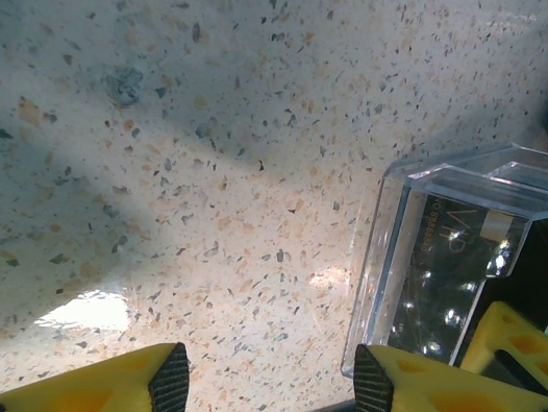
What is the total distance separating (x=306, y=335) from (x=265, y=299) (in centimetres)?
3.6

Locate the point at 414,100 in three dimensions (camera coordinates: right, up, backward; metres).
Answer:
(0.049, 0.037, -0.144)

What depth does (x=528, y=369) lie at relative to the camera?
0.398 feet

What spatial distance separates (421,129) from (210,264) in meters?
0.094

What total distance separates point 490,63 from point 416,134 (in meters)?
0.046

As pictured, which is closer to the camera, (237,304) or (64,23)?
(64,23)

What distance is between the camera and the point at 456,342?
0.161 m

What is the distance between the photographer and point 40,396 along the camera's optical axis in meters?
0.063

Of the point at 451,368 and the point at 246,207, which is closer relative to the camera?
the point at 451,368

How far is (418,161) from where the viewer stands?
0.161 metres

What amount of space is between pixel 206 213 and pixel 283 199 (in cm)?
2.7

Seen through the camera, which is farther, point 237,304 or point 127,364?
point 237,304

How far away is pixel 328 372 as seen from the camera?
0.187m

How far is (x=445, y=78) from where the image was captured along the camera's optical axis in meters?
0.150

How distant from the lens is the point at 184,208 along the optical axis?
105 millimetres

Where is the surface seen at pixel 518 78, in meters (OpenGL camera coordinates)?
(0.109, 0.056, -0.182)

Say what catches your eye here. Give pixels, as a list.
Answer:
- clear box (391,247)

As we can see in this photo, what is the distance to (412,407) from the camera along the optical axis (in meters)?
0.062
